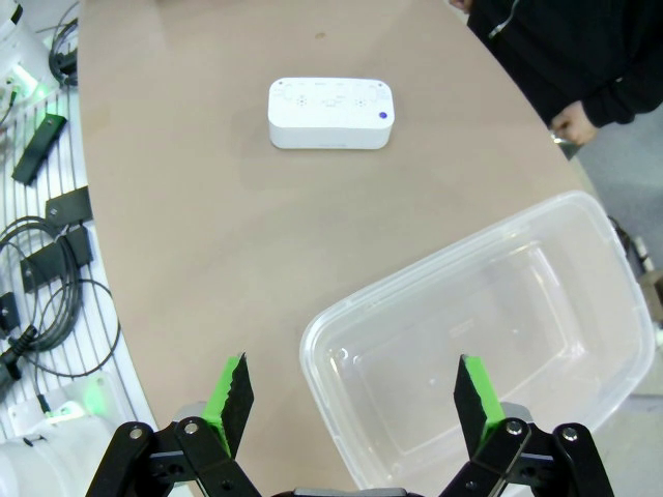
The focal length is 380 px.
Which edge of the photo, left or right, is the tub at x=478, y=342 nearer to?
Answer:
right
With 12 o'clock as straight ahead, which is closer to the direction of the tub at x=478, y=342 for a viewer at the camera looking where it looks: 3 o'clock or 9 o'clock?
Answer:
3 o'clock
